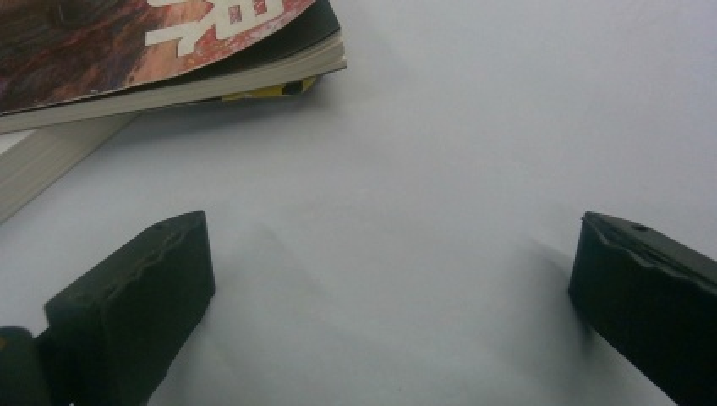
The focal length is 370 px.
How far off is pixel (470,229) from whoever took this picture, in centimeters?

Close to 10.3 cm.

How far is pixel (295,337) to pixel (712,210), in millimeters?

About 123 mm, straight-line.

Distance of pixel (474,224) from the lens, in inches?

That's 4.1 in.

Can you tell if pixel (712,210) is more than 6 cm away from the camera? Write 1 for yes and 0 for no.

1

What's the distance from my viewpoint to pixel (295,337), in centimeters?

Somewhere near 9.0 cm.

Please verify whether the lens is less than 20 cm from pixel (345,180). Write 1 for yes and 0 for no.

1

